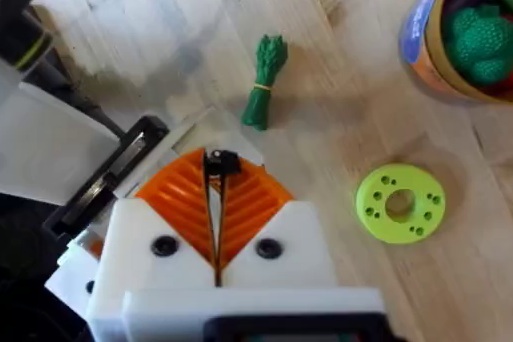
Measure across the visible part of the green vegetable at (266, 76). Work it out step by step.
Physical size ≈ 10.2 cm
Opposite edges: (255, 128), (276, 35)
Size in the image = √((276 - 255)² + (128 - 35)²) = 95 px
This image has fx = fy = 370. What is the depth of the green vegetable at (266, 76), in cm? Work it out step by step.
Distance from the camera = focal length · physical size / size in the image = 370 · 10.2 / 95 = 39.7 cm
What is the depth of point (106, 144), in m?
0.230
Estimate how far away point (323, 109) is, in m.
0.425
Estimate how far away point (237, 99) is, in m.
0.432
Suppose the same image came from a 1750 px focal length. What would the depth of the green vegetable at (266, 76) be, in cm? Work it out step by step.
Distance from the camera = focal length · physical size / size in the image = 1750 · 10.2 / 95 = 187.9 cm
